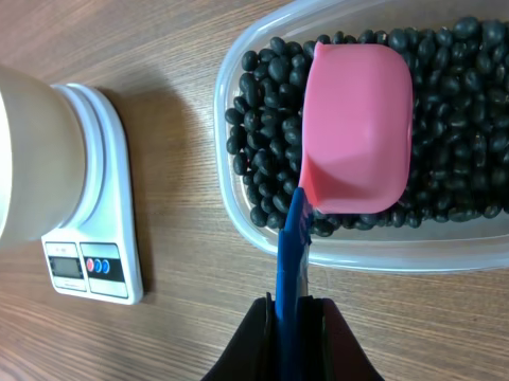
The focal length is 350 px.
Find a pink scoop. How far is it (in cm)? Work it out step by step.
Pixel: (357, 109)
Edges: (352, 213), (361, 45)
Apparent size = √((361 - 352)² + (213 - 45)²) = 168 px
Actual size ≈ 6.6 cm
Distance from the camera = focal length × actual size / apparent size = 350 × 6.6 / 168 = 13.8 cm
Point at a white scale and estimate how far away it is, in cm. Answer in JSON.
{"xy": [89, 247], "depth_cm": 33.9}
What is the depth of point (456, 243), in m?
0.13
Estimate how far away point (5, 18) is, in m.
0.45
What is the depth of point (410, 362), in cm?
20.8
